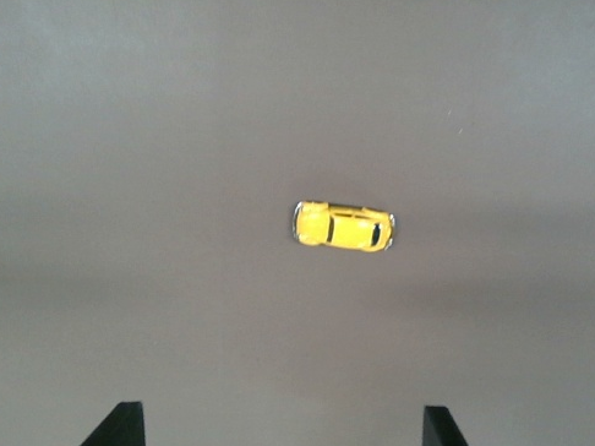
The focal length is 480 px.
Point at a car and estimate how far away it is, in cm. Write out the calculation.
Location: (343, 226)
Edges: (294, 221), (393, 232)
Apparent size = √((393 − 294)² + (232 − 221)²) = 100 px
Physical size ≈ 10.9 cm
Distance = focal length × physical size / apparent size = 480 × 10.9 / 100 = 52.3 cm
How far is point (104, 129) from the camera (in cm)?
51.6
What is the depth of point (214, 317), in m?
0.58
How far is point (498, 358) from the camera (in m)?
0.59
